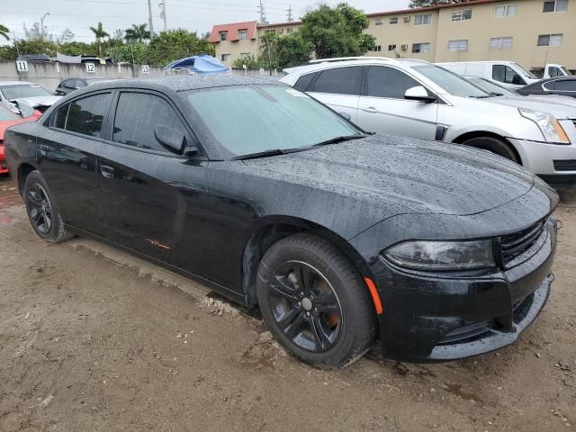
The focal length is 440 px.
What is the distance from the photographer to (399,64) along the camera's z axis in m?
5.86

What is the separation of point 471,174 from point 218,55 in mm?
53458

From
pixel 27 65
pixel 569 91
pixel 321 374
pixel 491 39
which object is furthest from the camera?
pixel 491 39

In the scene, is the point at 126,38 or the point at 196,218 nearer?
the point at 196,218

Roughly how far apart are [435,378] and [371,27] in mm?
43544

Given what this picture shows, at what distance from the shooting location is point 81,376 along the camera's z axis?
8.17 ft

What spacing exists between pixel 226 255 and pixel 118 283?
4.53 feet

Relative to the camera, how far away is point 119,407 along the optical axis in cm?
225

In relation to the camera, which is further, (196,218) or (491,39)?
(491,39)

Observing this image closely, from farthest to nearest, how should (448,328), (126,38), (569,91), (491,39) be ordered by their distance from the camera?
(126,38), (491,39), (569,91), (448,328)

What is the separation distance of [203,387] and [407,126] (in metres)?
4.27

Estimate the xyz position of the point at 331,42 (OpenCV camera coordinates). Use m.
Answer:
(3.38, -13.41, 34.38)

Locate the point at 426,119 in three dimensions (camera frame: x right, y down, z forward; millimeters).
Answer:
(1689, -1183, 5430)

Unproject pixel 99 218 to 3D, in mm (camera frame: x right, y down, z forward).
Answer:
(-1511, 18, 3561)

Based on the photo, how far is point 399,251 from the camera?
2.02 m

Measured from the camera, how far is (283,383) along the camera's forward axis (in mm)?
2375

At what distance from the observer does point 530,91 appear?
452 inches

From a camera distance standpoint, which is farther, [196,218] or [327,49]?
[327,49]

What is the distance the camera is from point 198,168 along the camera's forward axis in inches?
108

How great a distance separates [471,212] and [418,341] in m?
0.65

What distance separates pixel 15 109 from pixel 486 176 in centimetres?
1005

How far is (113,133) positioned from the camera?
336cm

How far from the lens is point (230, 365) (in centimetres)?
254
